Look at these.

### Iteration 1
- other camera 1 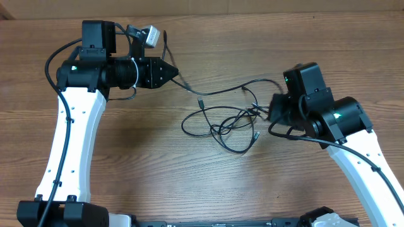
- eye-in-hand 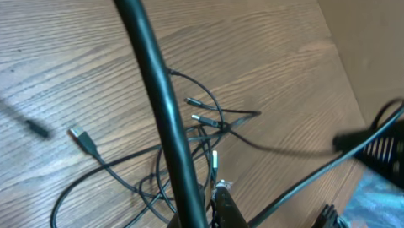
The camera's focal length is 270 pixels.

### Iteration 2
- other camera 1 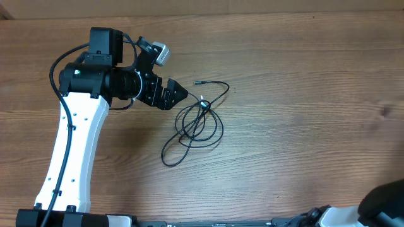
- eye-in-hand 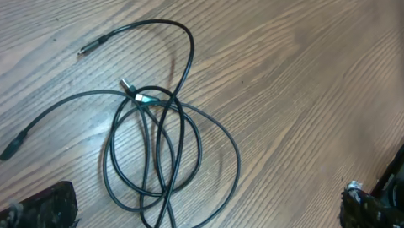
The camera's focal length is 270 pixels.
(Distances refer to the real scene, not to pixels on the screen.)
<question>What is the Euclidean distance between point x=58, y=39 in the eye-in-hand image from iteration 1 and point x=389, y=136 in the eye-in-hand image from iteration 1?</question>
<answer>0.401 m</answer>
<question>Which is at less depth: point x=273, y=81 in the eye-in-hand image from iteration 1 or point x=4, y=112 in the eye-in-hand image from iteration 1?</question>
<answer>Point x=4, y=112 in the eye-in-hand image from iteration 1</answer>
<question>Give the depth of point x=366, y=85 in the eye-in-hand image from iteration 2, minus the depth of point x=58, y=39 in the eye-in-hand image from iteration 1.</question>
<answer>0.194 m</answer>
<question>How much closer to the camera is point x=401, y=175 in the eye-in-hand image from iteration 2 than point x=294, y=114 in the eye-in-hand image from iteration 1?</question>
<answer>0.151 m</answer>
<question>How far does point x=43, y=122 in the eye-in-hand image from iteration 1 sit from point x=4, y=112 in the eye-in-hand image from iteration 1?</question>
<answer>0.038 m</answer>
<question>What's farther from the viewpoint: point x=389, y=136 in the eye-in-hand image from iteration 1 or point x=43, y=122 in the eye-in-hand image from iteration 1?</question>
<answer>Point x=43, y=122 in the eye-in-hand image from iteration 1</answer>
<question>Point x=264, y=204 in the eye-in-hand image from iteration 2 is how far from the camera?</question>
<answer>0.404 m</answer>
